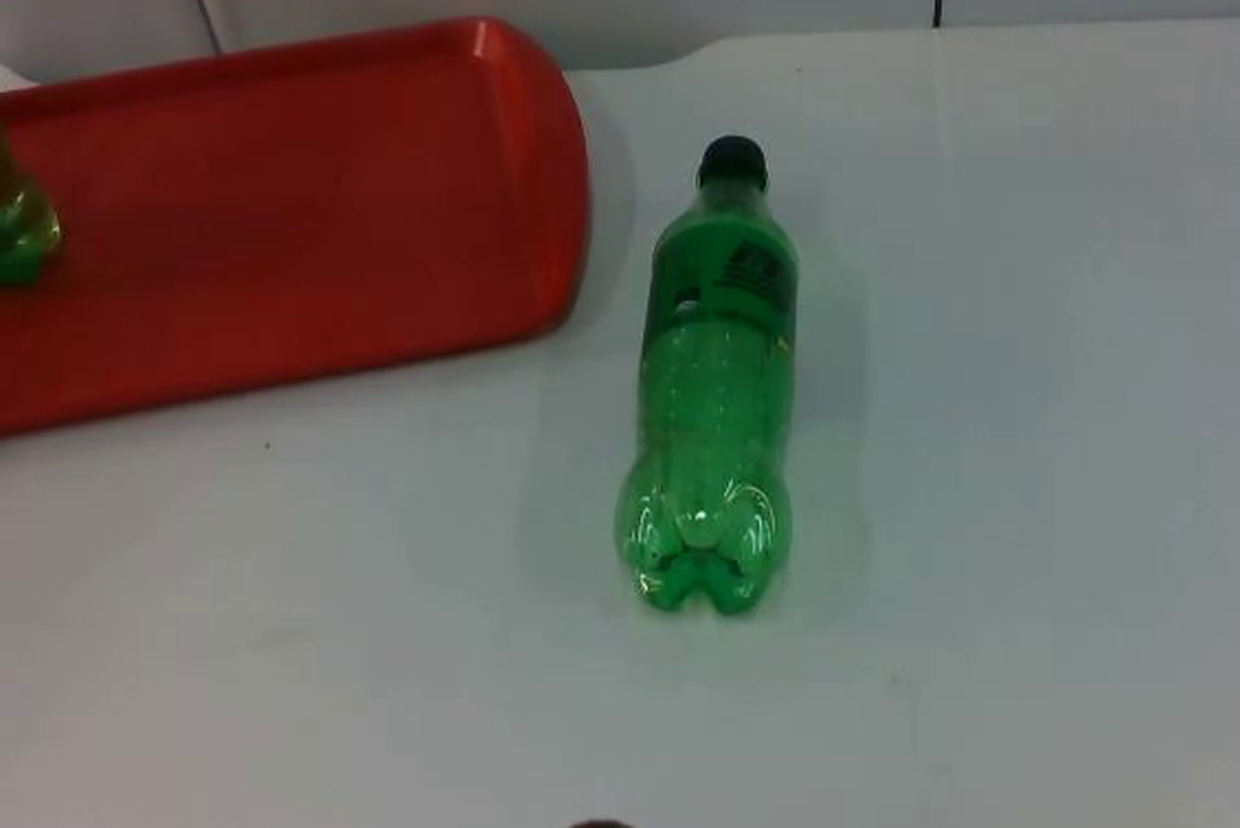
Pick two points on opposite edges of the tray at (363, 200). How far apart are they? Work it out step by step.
True size ≈ 25.1 cm
Edges: (63, 253), (584, 162)
Size in pixels = √((584 - 63)² + (253 - 162)²) = 529 px
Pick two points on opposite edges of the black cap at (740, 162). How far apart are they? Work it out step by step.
True size ≈ 2.7 cm
Edges: (704, 160), (765, 164)
Size in pixels = √((765 - 704)² + (164 - 160)²) = 61 px
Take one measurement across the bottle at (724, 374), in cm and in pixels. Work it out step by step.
True size ≈ 5.8 cm
Edges: (640, 373), (793, 376)
Size in pixels = √((793 - 640)² + (376 - 373)²) = 153 px
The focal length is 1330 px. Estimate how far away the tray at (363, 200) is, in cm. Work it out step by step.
Distance from the camera = focal length × true size / size in pixels = 1330 × 25.1 / 529 = 63.1 cm
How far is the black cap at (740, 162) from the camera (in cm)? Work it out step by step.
Distance from the camera = focal length × true size / size in pixels = 1330 × 2.7 / 61 = 58.9 cm
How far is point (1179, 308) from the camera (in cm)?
57.7
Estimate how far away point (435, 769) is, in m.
0.451
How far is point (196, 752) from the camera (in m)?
0.460
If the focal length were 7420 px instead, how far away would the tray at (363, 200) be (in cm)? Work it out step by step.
Distance from the camera = focal length × true size / size in pixels = 7420 × 25.1 / 529 = 352.1 cm
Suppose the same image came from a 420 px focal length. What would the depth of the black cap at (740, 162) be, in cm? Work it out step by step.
Distance from the camera = focal length × true size / size in pixels = 420 × 2.7 / 61 = 18.6 cm
